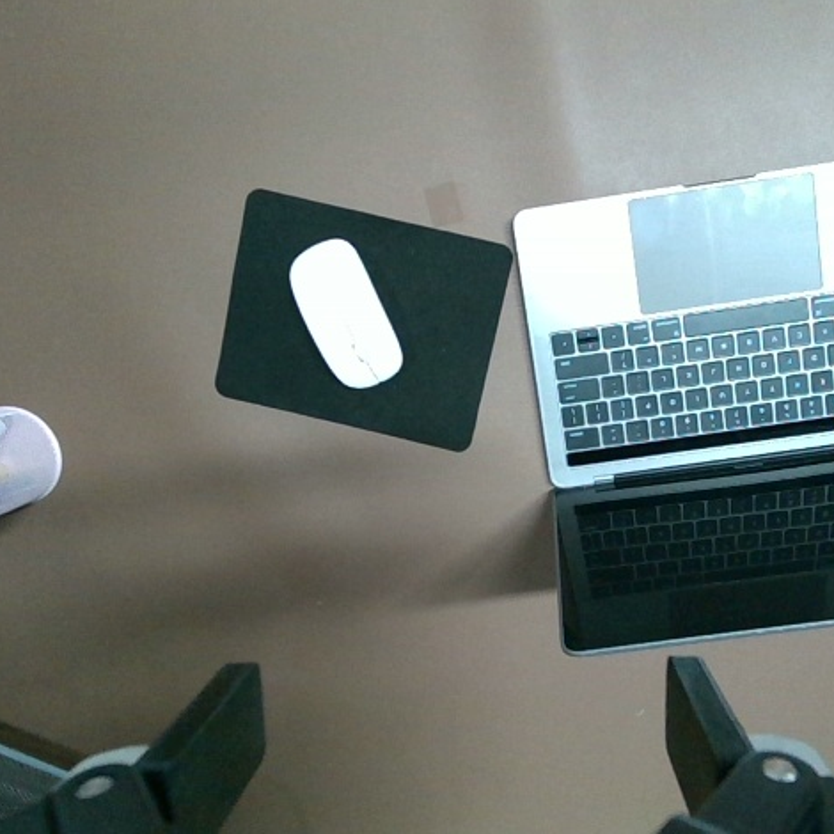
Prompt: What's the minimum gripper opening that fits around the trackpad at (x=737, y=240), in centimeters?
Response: 8.1 centimeters

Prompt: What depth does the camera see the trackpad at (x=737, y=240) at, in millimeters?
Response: 498 millimeters

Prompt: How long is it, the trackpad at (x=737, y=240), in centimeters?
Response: 13.2 centimeters

